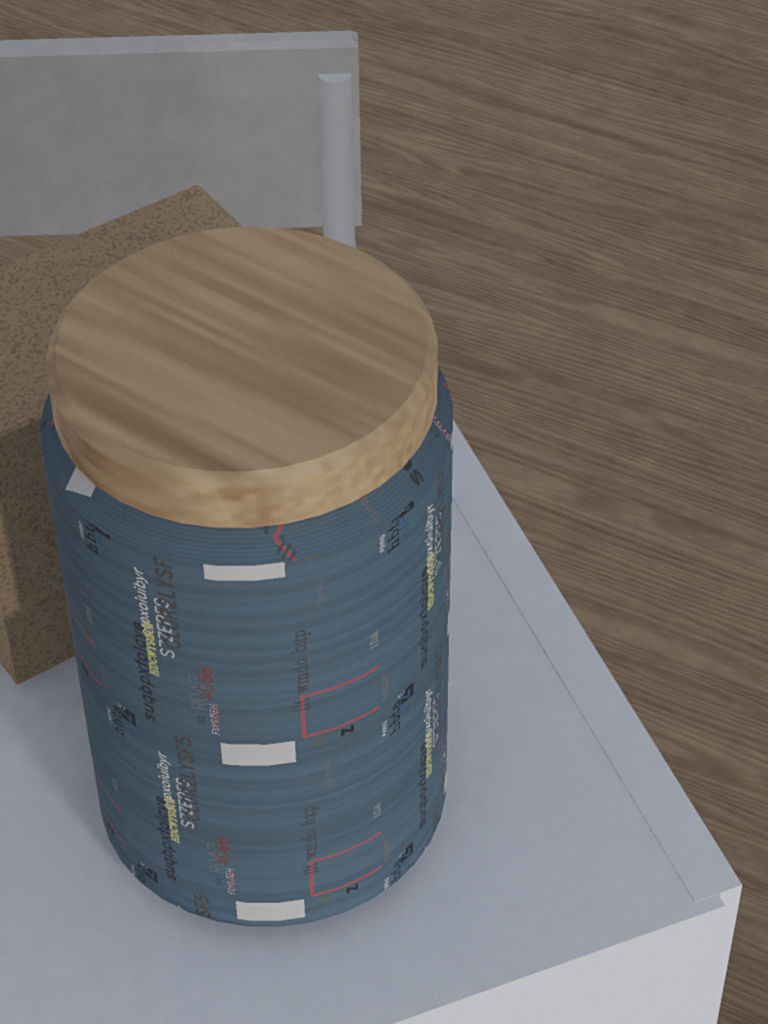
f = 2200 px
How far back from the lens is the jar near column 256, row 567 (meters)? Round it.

0.42

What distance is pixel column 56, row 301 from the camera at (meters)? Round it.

0.54

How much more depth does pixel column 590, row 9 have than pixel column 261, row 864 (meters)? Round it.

2.89

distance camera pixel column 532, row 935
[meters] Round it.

0.51

